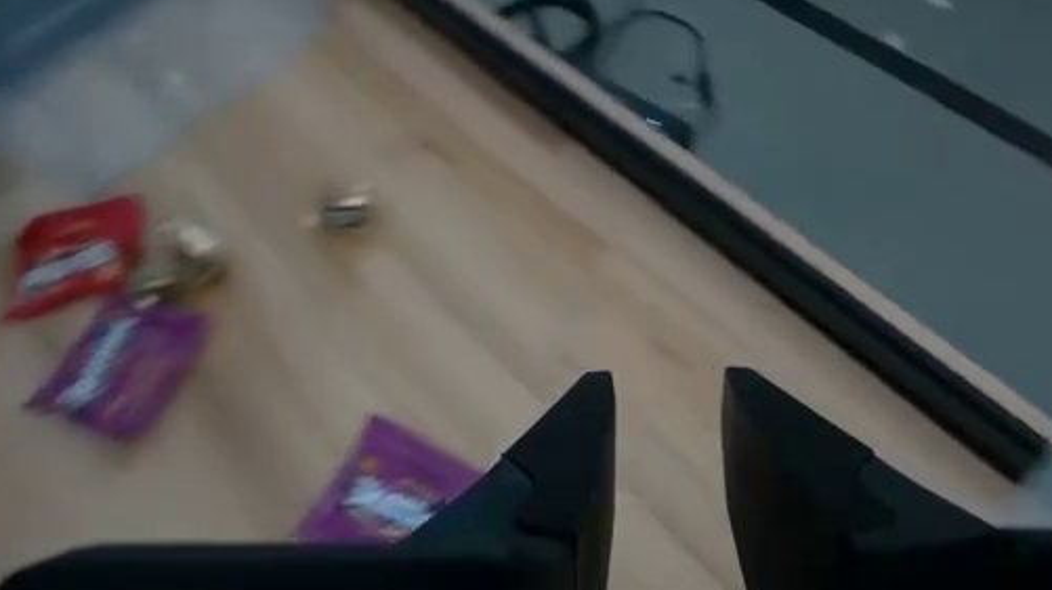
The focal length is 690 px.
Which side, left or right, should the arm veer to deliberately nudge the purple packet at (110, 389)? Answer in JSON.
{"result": "left"}
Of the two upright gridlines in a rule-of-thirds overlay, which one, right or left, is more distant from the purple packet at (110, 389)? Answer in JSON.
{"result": "right"}
